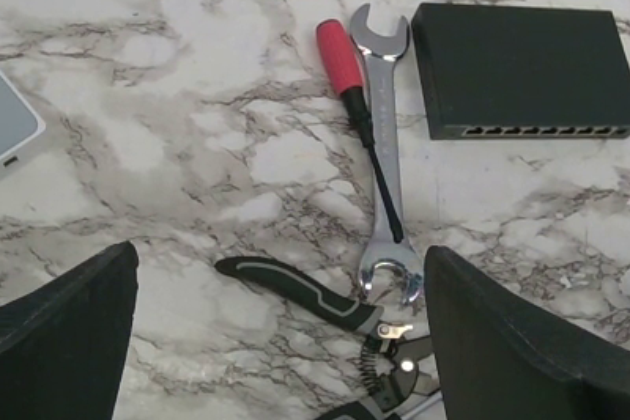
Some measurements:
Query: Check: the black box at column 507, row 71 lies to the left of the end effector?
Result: No
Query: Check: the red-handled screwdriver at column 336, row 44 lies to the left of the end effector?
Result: No
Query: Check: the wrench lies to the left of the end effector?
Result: No
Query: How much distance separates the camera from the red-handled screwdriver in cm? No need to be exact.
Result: 43
